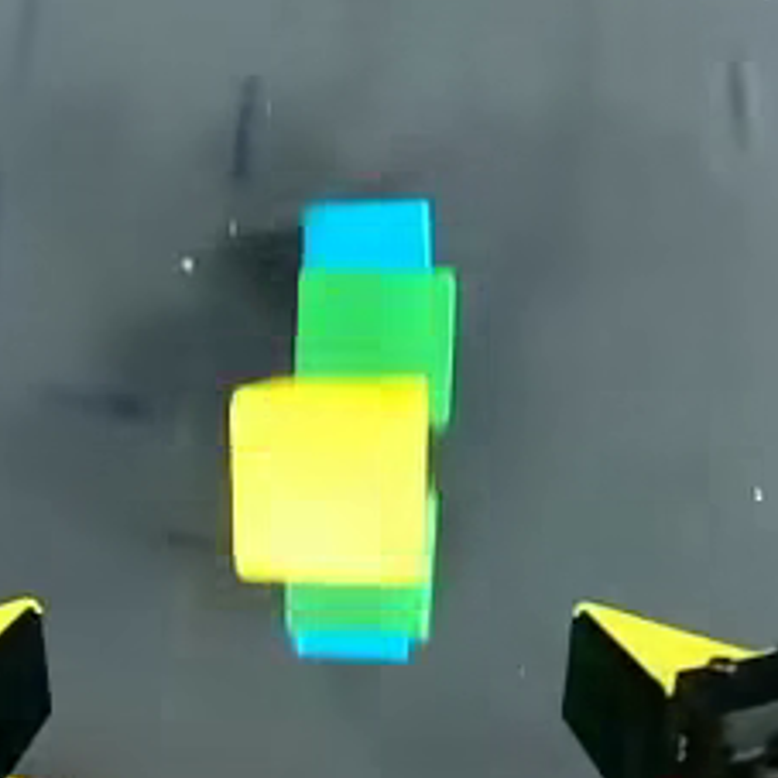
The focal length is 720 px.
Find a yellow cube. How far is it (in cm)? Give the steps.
Location: (327, 447)
Edge pixels: (329, 378), (329, 580)
Span in the image = 580 - 378 = 202 px
True span ≈ 3.2 cm
Depth = focal length · true span / span in the image = 720 · 3.2 / 202 = 11.4 cm
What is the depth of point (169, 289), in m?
0.207
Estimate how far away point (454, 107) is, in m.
0.191
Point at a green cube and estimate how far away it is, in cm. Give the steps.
Location: (365, 320)
Edge pixels: (296, 347), (450, 347)
Span in the image = 450 - 296 = 154 px
True span ≈ 3.0 cm
Depth = focal length · true span / span in the image = 720 · 3.0 / 154 = 14.0 cm
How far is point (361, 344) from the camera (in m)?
0.138
